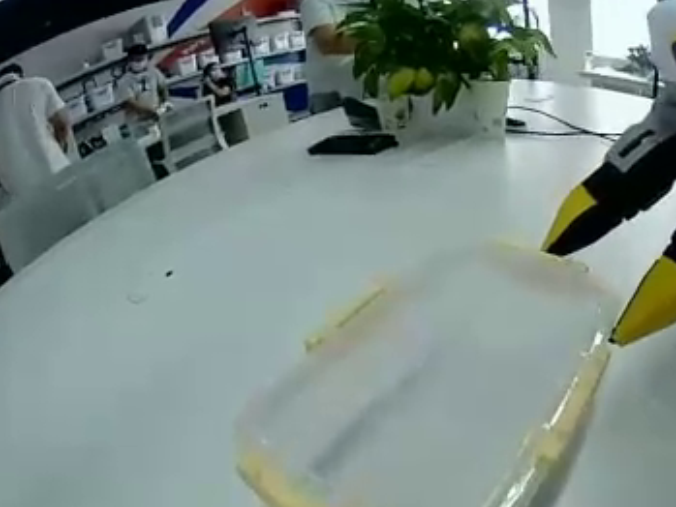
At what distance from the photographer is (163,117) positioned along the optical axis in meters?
2.739

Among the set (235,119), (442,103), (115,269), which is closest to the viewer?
(115,269)

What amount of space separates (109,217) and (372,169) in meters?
0.610

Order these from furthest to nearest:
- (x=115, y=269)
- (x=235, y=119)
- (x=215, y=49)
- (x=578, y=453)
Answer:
(x=215, y=49) → (x=235, y=119) → (x=115, y=269) → (x=578, y=453)

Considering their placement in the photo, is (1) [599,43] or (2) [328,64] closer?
(2) [328,64]

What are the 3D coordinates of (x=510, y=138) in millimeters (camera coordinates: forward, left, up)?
(710, -312, 232)

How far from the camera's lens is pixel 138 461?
0.225 meters

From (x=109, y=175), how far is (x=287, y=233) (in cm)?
75.2

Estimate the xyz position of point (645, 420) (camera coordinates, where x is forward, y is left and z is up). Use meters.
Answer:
(0.168, -0.173, -0.087)

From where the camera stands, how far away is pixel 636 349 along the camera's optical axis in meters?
0.216

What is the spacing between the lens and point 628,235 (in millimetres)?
347

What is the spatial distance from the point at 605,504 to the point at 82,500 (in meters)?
0.320

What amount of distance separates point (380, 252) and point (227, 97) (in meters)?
4.407

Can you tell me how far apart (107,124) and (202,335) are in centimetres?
538.0

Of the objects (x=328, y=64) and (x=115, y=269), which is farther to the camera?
(x=328, y=64)

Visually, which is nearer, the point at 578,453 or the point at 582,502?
the point at 582,502

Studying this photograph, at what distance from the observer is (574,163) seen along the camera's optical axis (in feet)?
1.817

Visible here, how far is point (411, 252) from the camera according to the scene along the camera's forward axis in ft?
1.239

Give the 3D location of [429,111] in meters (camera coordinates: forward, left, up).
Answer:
(0.738, -0.160, 0.277)

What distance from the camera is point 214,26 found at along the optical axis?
3.783m

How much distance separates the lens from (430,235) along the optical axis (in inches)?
15.87

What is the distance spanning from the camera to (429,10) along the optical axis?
64.7cm

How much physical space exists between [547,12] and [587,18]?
558mm
